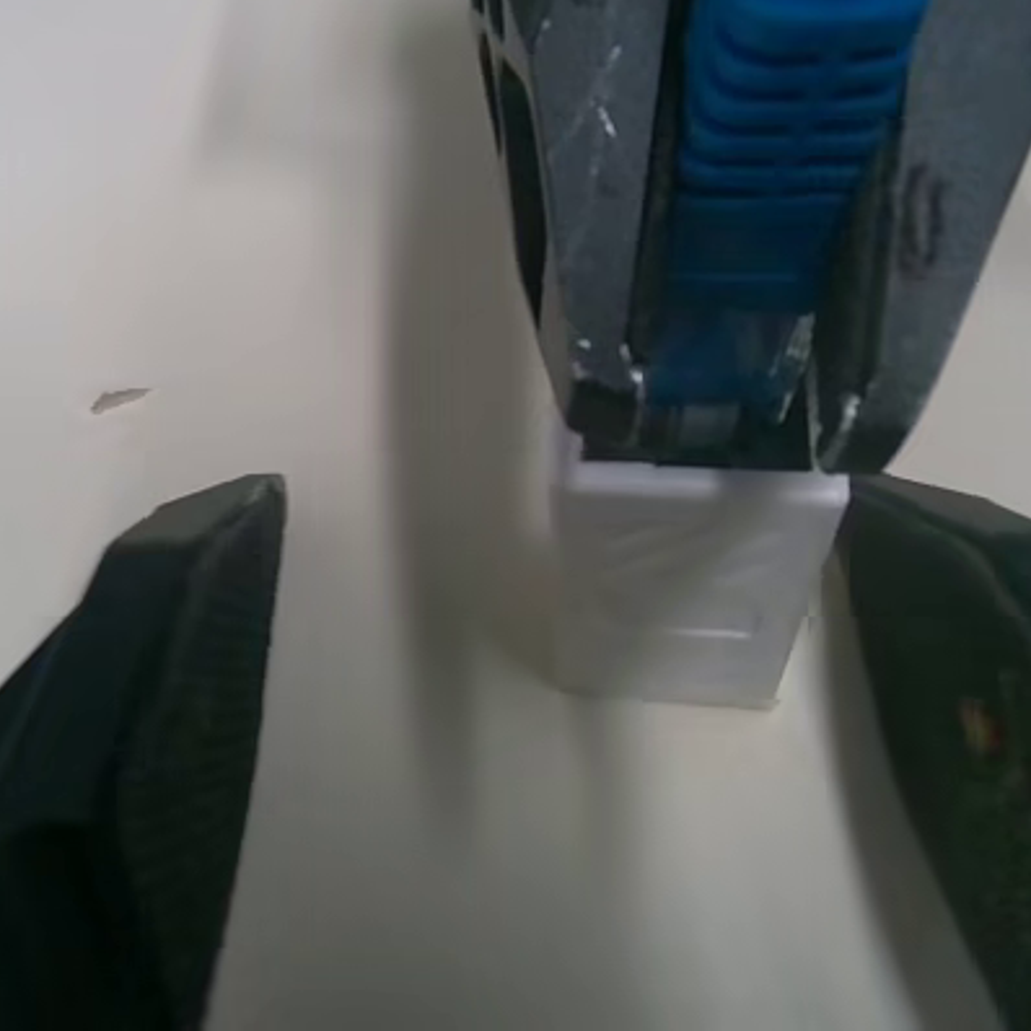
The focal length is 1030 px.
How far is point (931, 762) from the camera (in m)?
0.083
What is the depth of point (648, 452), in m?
0.075
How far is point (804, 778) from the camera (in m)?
0.092
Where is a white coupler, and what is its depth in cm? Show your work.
Pixel: (690, 578)
Opposite edges: (550, 557), (808, 599)
Span in pixels = sqrt((808 - 550)^2 + (599 - 557)^2) = 261 px
True span: about 2.2 cm
Distance = focal length * true span / span in pixels = 1030 * 2.2 / 261 = 8.7 cm
